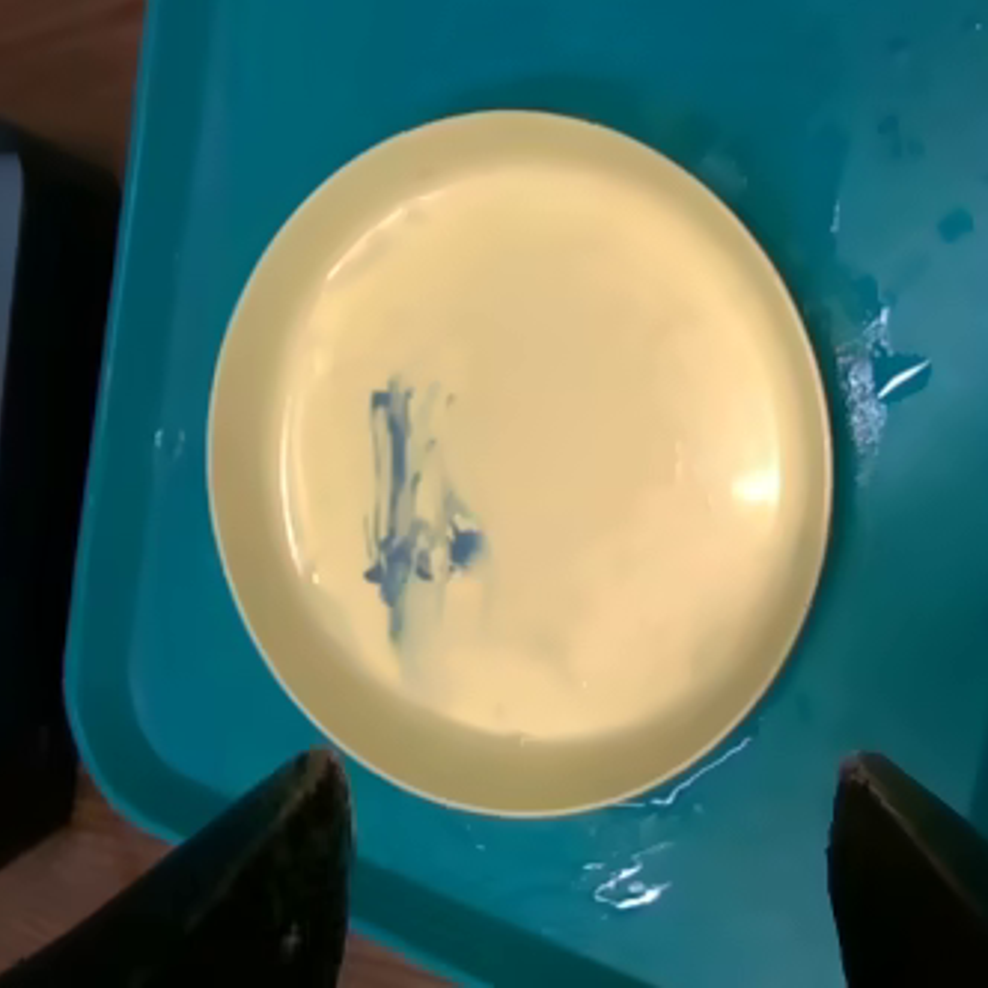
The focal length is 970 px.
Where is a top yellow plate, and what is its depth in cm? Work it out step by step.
Pixel: (519, 465)
Edges: (519, 114), (519, 813)
Size in the image = 813 - 114 = 699 px
Physical size ≈ 18.8 cm
Depth = focal length * physical size / size in the image = 970 * 18.8 / 699 = 26.1 cm
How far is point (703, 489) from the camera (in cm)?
24.9
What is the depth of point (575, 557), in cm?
26.4
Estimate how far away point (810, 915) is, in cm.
24.5
